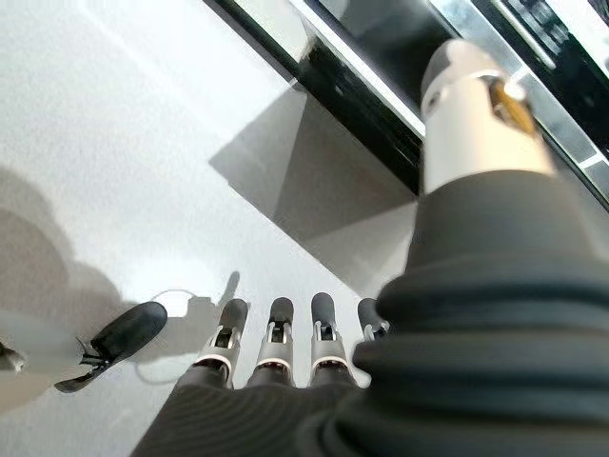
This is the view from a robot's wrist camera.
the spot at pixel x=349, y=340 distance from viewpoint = 66.7 centimeters
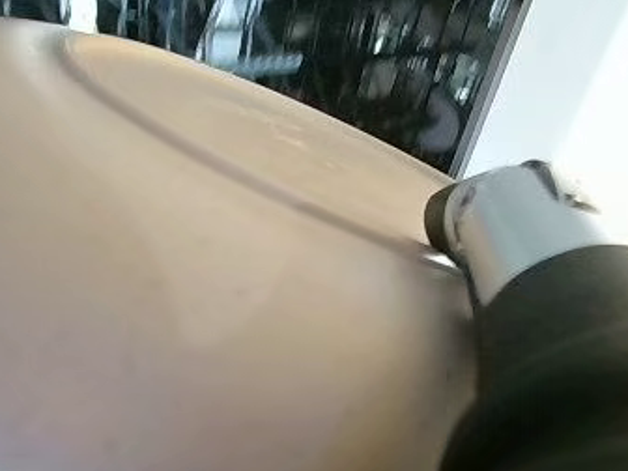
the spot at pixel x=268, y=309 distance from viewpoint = 7.7 centimeters
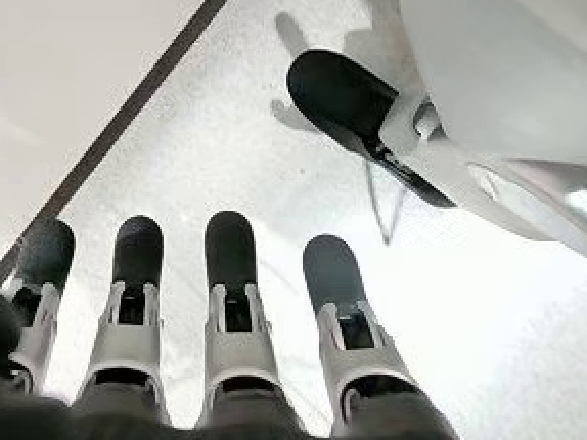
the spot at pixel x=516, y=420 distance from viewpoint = 55.3 centimeters
